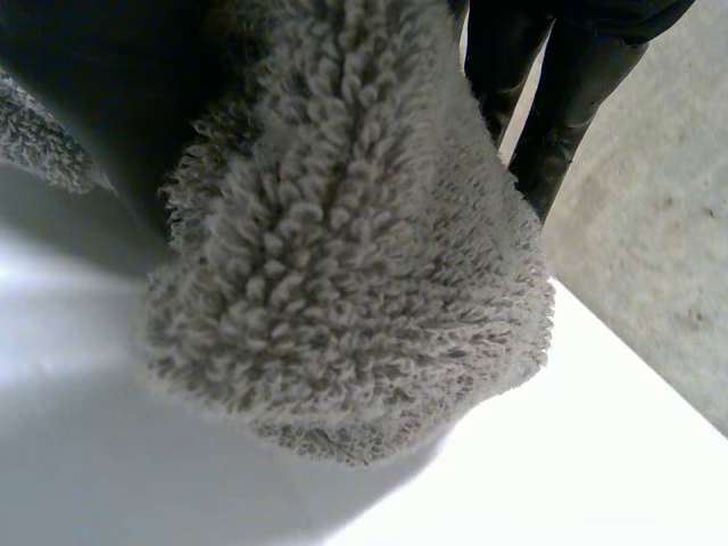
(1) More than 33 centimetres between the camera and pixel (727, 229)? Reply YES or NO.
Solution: YES
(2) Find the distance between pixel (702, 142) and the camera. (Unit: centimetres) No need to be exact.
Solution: Roughly 50 centimetres from the viewpoint.
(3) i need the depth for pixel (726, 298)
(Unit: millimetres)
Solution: About 487 millimetres.
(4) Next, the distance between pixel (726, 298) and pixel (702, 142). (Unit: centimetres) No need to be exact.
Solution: 18 centimetres
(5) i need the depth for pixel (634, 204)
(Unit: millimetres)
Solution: Roughly 535 millimetres.
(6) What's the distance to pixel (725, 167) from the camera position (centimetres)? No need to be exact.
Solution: Maybe 49 centimetres.
